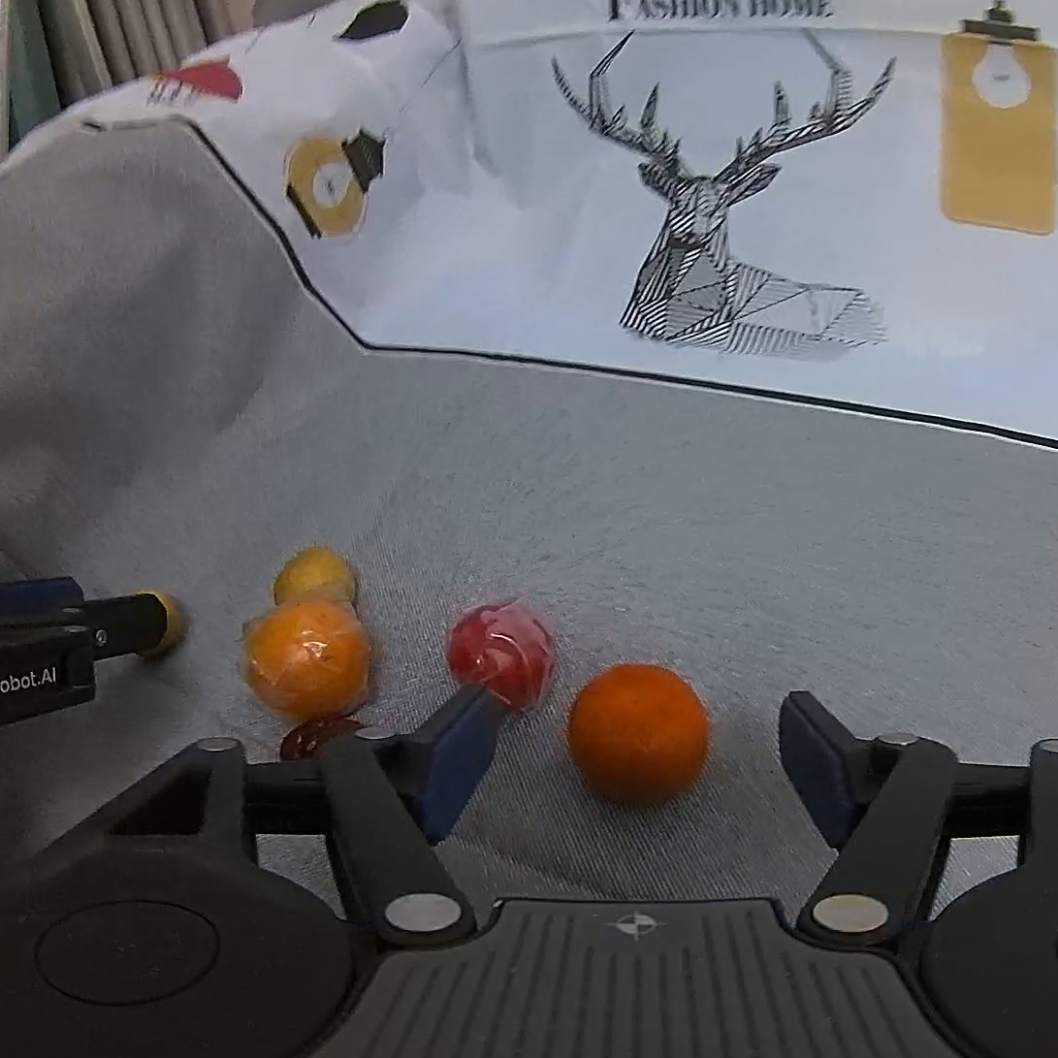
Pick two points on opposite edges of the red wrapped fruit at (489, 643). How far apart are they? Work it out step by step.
Physical span ≈ 3.2 cm
Opposite edges: (453, 624), (552, 675)
Span in pixels = √((552 - 453)² + (675 - 624)²) = 111 px
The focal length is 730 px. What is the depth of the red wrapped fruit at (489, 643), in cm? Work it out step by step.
Depth = focal length × physical span / span in pixels = 730 × 3.2 / 111 = 21.0 cm
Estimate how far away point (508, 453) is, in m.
0.292
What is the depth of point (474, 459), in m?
0.291
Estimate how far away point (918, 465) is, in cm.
26.1
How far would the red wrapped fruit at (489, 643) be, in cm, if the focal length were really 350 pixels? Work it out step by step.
Depth = focal length × physical span / span in pixels = 350 × 3.2 / 111 = 10.1 cm
